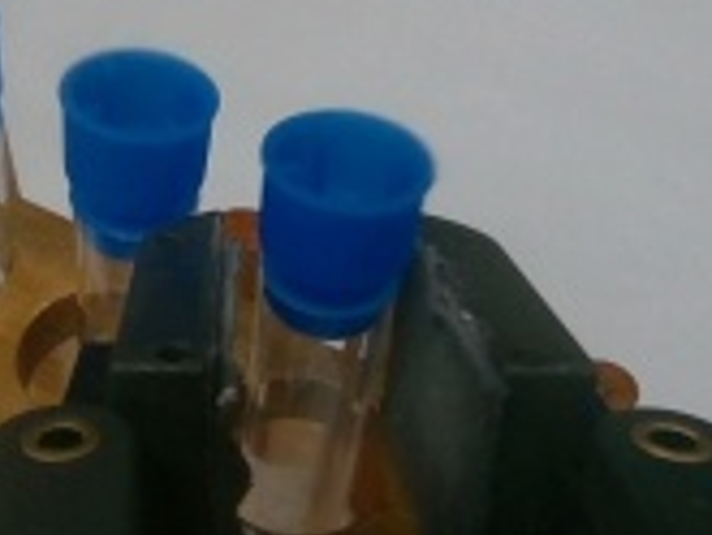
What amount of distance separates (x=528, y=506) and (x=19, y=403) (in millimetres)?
53

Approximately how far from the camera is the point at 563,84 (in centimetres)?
31.8

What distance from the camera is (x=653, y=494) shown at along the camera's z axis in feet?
0.22

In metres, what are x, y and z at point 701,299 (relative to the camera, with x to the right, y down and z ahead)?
(0.088, 0.008, 0.258)

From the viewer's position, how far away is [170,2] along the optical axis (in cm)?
33.7

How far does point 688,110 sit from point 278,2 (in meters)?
0.14

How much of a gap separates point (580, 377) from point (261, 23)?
0.915 feet

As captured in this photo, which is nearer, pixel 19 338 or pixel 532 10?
pixel 19 338

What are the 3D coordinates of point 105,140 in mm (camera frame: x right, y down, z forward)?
(-21, -11, 77)

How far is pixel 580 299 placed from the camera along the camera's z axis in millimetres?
254

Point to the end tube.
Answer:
[347, 213]

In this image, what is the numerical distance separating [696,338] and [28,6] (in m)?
0.25

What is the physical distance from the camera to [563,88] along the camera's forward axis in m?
0.32

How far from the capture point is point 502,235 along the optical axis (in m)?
0.27

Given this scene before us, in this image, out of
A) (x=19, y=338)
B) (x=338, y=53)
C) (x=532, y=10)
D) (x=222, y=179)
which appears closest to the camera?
(x=19, y=338)

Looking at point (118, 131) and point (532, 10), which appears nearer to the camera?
point (118, 131)

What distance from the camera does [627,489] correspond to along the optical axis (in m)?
0.07

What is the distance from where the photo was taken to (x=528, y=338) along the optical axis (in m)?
0.08
